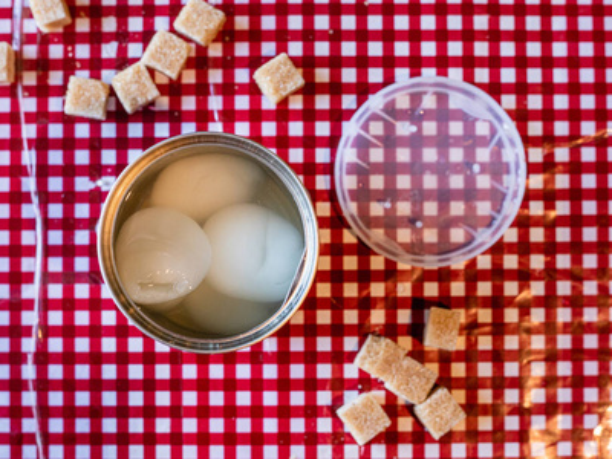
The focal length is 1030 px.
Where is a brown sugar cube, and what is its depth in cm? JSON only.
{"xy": [364, 418], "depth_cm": 41.0}
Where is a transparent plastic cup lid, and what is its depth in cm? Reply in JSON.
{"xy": [430, 172], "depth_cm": 41.6}
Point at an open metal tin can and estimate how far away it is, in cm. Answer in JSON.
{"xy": [130, 204], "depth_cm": 37.2}
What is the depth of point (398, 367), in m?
0.409
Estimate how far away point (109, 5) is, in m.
0.417
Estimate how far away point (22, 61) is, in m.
0.418
